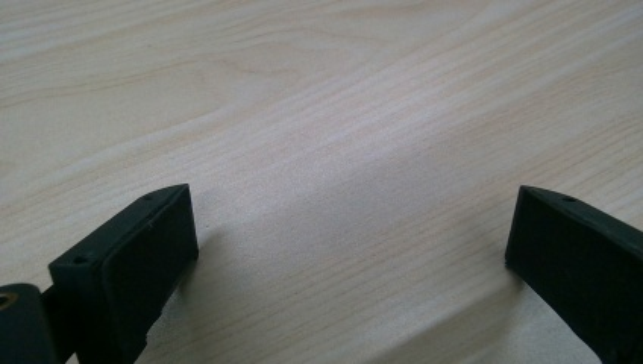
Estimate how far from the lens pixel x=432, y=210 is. Around 104 millimetres.
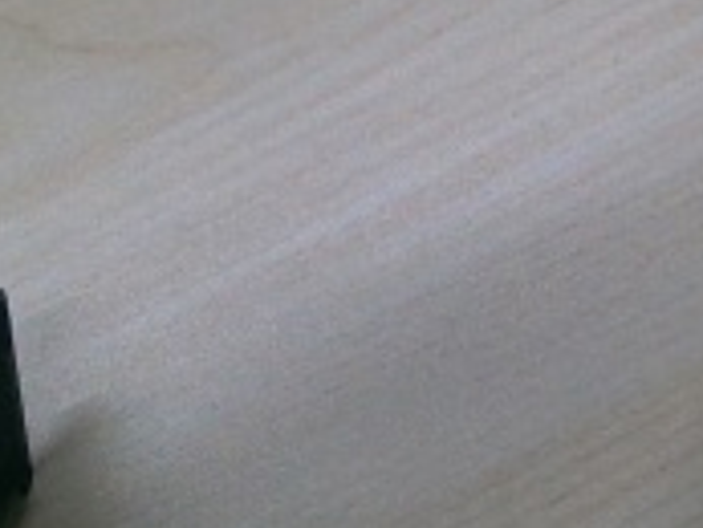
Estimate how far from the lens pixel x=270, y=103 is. Around 120 millimetres.
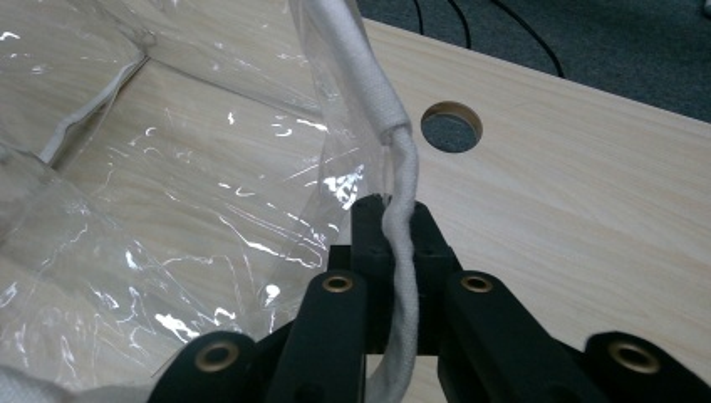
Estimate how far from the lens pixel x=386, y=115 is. Around 81 millimetres.
